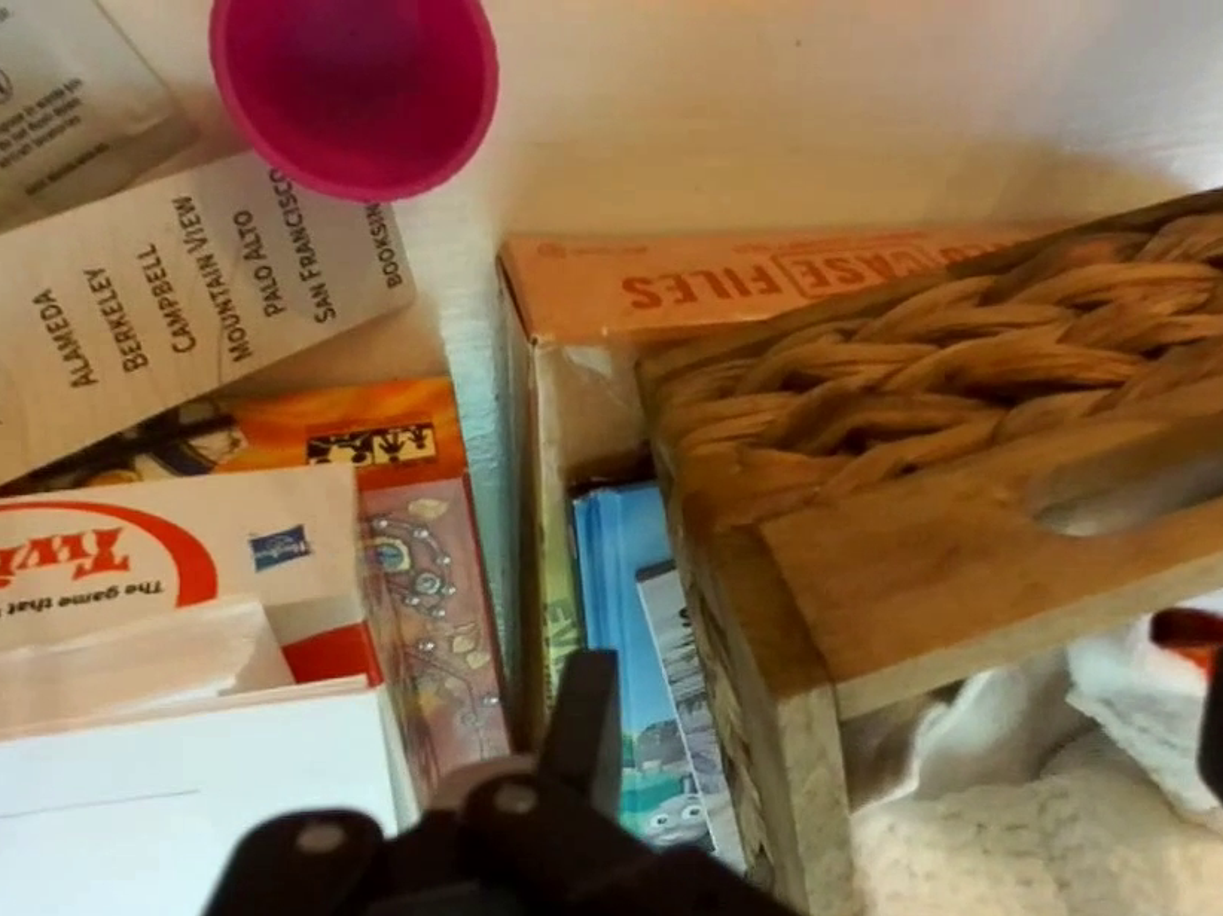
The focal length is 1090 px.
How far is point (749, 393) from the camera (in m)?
0.247
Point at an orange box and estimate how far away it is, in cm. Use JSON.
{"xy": [765, 277], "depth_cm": 29.0}
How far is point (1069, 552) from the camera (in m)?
0.188
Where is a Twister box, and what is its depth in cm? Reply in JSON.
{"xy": [54, 559], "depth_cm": 23.4}
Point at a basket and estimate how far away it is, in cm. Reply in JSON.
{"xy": [945, 582], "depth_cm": 18.7}
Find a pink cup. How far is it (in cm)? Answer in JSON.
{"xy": [351, 91], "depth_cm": 26.2}
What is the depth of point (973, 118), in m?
0.315
